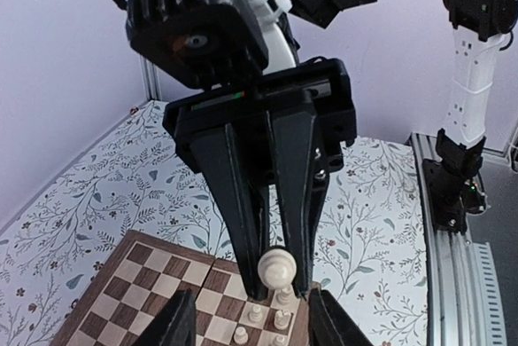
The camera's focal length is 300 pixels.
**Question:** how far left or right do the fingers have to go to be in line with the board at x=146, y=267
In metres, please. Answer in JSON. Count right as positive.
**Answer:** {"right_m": -0.143}

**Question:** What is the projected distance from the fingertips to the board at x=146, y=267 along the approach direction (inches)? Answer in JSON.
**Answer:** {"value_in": 8.0}

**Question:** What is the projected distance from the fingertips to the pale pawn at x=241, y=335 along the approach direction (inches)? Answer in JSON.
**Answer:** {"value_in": 4.3}

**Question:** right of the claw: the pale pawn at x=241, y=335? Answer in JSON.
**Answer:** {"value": false}

